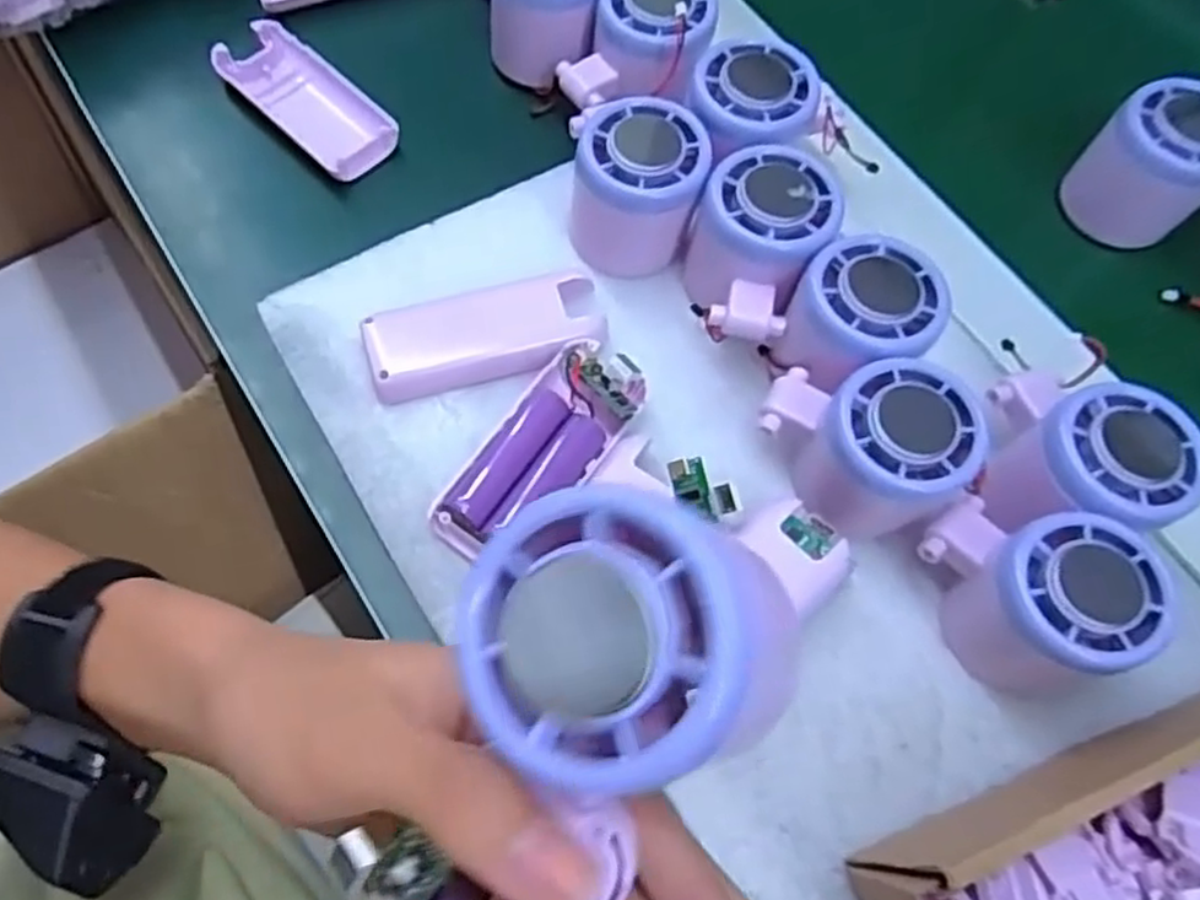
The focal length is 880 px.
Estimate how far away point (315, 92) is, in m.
0.45
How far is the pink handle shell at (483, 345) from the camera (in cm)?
38.9
